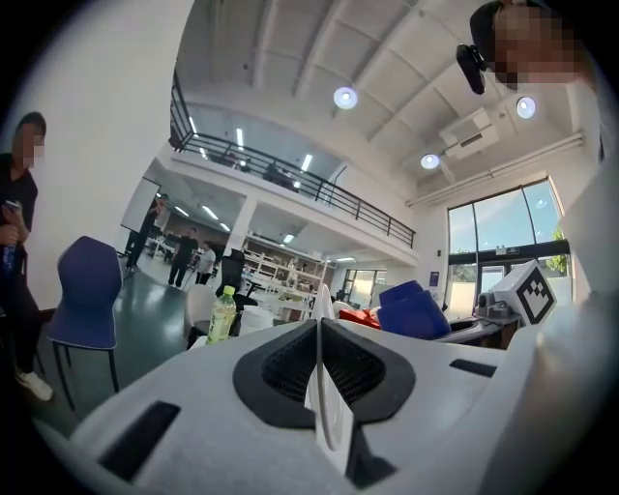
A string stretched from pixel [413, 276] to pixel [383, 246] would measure 5.3 feet.
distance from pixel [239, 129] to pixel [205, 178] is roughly 11.3 feet
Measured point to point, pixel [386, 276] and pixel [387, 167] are 13.1 feet apart.
